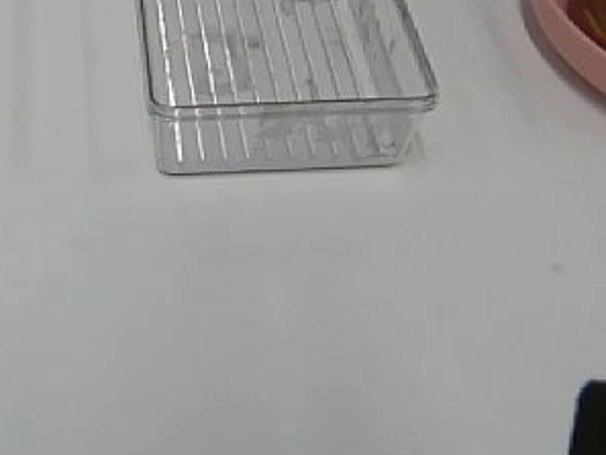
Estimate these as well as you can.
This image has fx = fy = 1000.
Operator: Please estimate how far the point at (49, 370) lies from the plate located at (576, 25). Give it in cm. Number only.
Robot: 33.8
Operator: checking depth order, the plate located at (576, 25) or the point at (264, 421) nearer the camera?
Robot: point at (264, 421)
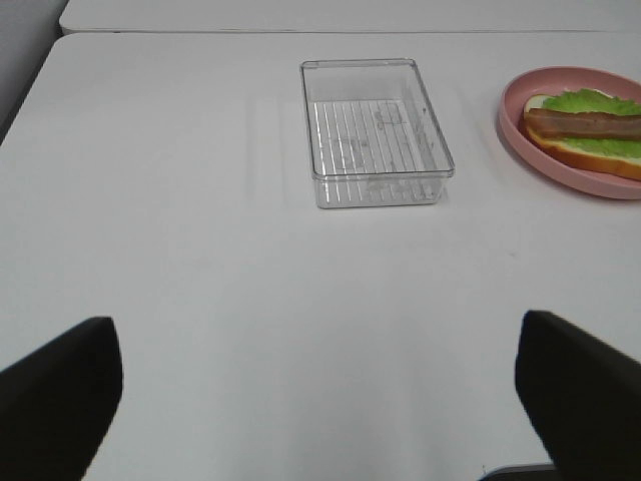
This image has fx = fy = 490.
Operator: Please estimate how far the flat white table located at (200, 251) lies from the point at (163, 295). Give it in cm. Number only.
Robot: 5.2
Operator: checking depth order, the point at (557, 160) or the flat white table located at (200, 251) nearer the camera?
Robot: flat white table located at (200, 251)
